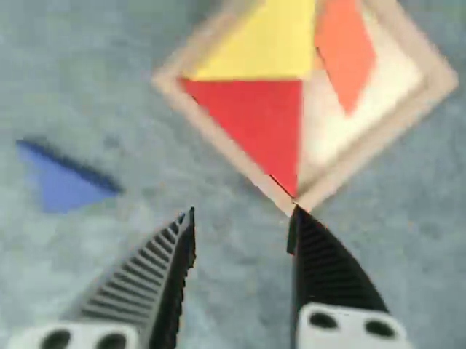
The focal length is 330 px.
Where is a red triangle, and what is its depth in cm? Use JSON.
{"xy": [258, 115], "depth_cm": 18.6}
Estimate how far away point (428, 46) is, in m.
0.179
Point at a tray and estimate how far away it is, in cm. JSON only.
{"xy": [386, 135], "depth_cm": 19.0}
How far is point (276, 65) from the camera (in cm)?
18.2
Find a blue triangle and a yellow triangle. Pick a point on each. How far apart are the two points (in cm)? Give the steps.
Blue triangle: at (62, 182), depth: about 19.8 cm
Yellow triangle: at (265, 48), depth: about 18.0 cm
Gap in the image plane: about 14.0 cm
Depth gap = 19.8 - 18.0 = 1.8 cm
Distance = sqrt(gap in the image plane^2 + depth gap^2) = sqrt(14.0^2 + 1.8^2) = 14.1 cm
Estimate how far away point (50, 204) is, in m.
0.202
